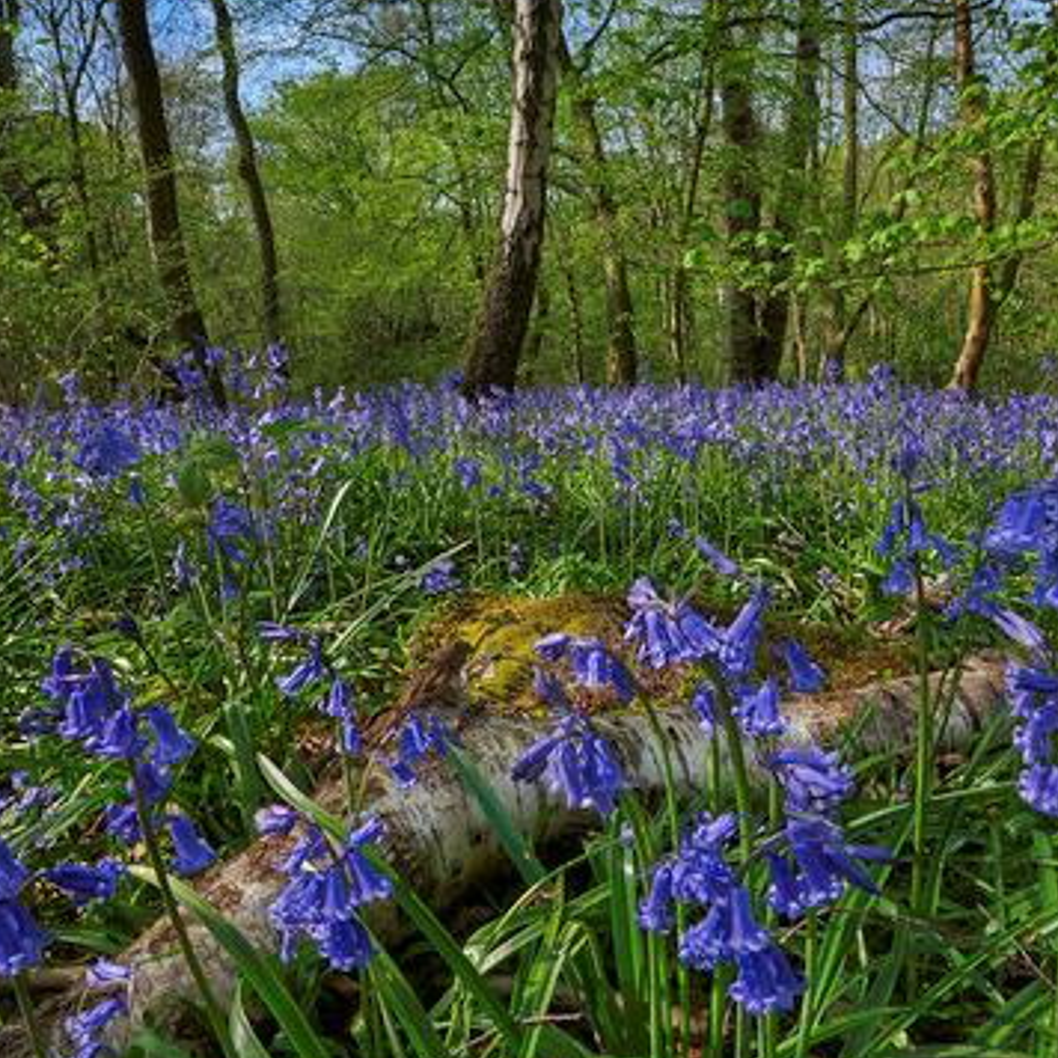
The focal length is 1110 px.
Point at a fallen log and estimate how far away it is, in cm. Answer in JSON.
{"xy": [450, 851], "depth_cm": 80.8}
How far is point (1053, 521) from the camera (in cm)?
60.1
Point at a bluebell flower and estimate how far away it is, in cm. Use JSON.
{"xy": [331, 896], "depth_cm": 56.4}
